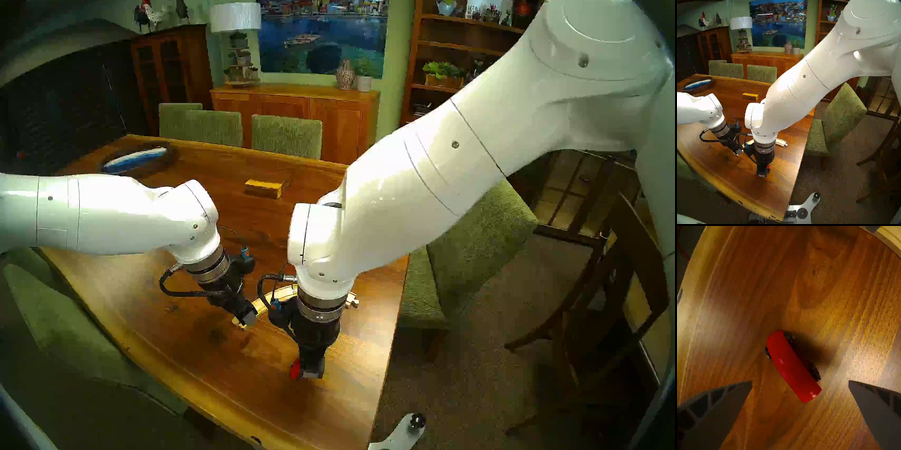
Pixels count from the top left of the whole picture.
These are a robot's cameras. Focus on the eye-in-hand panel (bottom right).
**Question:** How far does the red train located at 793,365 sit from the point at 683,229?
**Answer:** It comes to 1.434 metres.

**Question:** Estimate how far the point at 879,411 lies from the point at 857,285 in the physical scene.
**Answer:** Straight line: 0.127 metres.

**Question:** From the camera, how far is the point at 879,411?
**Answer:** 0.070 metres.

